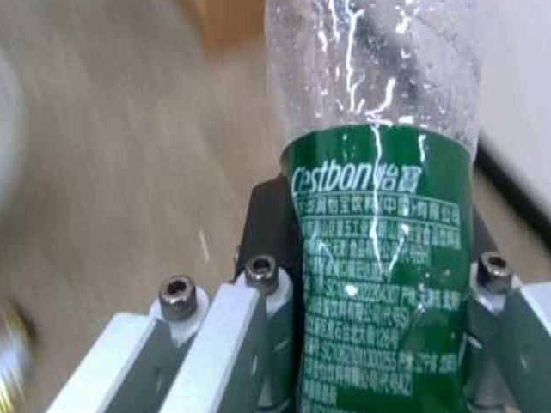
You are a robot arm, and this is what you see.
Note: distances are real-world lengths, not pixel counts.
Checking: how far is the point at (x=192, y=148) from the point at (x=524, y=242)? Reply in plain English.
Around 0.566 meters.

Checking: how far is the point at (x=259, y=86) from the point at (x=36, y=109)? Reply in plain English.
Around 0.339 meters.

Checking: how far is the point at (x=125, y=100) from the point at (x=217, y=173)? Reply in plain English.
Around 0.175 meters.

Is the point at (x=44, y=335) at a shallower depth than the point at (x=125, y=100)? Write 1 for yes and 0 for no.
1

how much farther is the point at (x=259, y=86) compared to the point at (x=217, y=173)
Reply in plain English.
0.100 meters.

The point at (x=524, y=242) is how far from the camera? Reply in plain English.
Depth: 0.681 meters.

Quick one: depth of the point at (x=192, y=148)? Reply in plain English.
Maybe 0.652 meters.

Say the depth of the point at (x=36, y=109). Reply in plain English.
It's 0.636 meters away.

